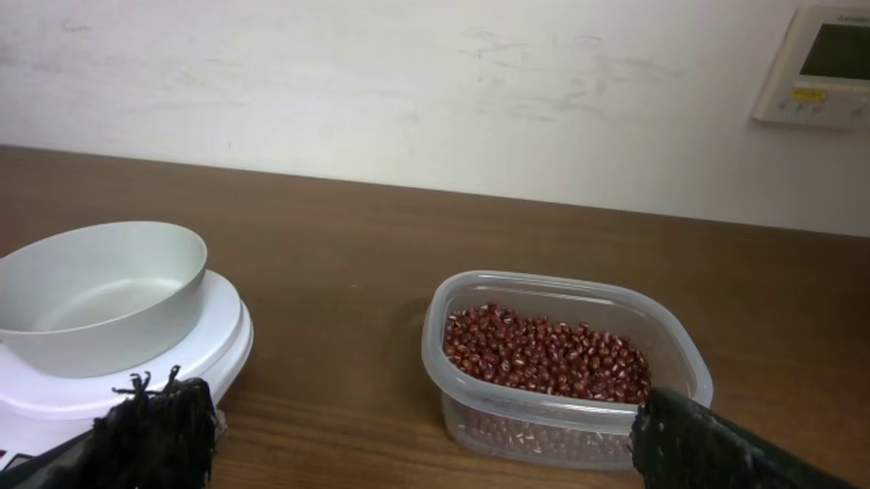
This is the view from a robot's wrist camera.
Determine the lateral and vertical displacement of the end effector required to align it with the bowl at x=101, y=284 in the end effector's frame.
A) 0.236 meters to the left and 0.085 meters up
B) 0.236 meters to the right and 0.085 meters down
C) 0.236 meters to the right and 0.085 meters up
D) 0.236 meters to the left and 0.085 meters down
D

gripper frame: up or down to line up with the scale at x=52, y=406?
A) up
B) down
B

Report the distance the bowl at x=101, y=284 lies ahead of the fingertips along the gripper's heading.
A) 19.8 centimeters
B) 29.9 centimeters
A

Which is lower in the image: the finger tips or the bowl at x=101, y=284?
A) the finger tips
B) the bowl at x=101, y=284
A

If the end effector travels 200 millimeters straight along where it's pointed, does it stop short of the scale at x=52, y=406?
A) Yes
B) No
B

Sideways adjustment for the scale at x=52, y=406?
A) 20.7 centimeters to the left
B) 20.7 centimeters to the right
A

